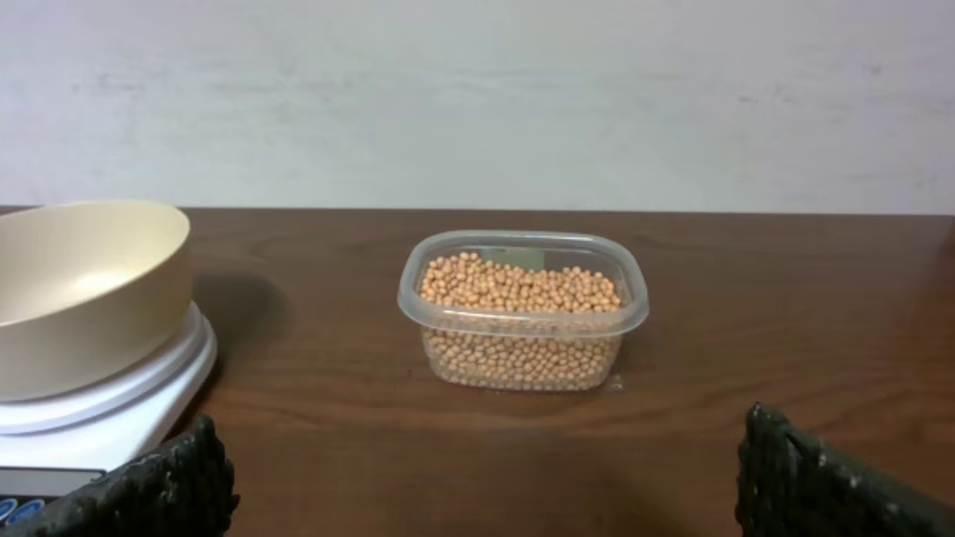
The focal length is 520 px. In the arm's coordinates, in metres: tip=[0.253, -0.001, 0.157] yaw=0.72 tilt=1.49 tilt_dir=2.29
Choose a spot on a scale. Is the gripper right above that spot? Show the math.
Scale: pixel (48, 443)
Going straight down, the gripper lands: below the picture
Offset right in the picture ≈ -0.243 m
Offset up in the picture ≈ 0.141 m
Picture right, in the arm's axes = (cos(yaw), sin(yaw)) = (cos(0.72), sin(0.72)) = (0.752, 0.659)
Picture up, in the arm's axes = (-sin(yaw), cos(yaw)) = (-0.659, 0.752)
Move = offset right * picture right + offset up * picture up = -0.243 * (0.752, 0.659) + 0.141 * (-0.659, 0.752) = (-0.276, -0.054) m
New position = tip + move = (0.253, -0.001) + (-0.276, -0.054) = (-0.023, -0.055) m
Length of the move = sqrt((-0.276)^2 + (-0.054)^2) = 0.281 m
Lined up (within 0.02 m)? 0.281 >= 0.02, so no
